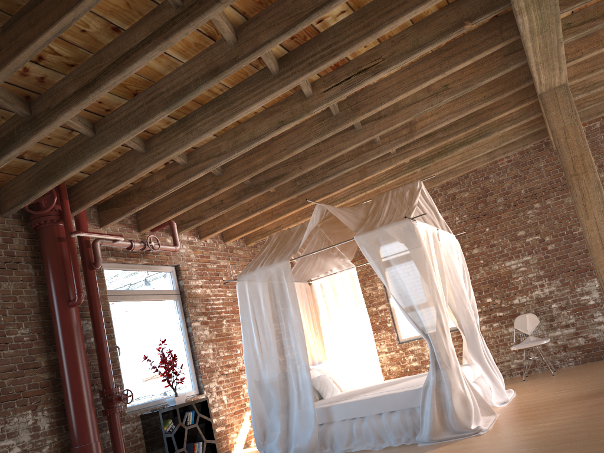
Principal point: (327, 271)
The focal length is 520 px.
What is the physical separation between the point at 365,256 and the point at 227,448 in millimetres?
3523

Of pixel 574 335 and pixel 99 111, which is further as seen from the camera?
pixel 574 335

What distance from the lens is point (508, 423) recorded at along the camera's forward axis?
4836 millimetres

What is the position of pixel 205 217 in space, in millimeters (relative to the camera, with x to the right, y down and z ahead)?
(-1646, -727, 6987)

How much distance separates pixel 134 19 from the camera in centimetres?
354

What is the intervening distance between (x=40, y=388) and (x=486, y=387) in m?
4.82

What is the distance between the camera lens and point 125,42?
11.8ft

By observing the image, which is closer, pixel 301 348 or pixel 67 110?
pixel 67 110

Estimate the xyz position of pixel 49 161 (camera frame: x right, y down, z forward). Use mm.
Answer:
(-2605, -1028, 4855)

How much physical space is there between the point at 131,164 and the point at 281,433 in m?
3.18

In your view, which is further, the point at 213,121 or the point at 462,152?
the point at 462,152

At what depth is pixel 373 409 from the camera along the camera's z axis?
527cm

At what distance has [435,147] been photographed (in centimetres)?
683

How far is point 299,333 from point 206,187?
7.04 ft

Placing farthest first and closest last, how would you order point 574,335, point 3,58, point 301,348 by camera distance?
point 574,335 → point 301,348 → point 3,58

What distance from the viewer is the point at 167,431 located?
19.2 feet

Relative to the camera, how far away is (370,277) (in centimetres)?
910

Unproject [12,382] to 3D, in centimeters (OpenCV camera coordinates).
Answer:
(-291, 103, 481)

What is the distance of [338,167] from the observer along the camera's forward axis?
676cm

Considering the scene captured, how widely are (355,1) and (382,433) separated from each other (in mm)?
3856

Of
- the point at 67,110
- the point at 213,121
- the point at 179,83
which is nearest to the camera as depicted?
the point at 67,110

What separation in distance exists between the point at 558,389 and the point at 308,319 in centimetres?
333

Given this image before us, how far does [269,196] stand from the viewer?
7239mm
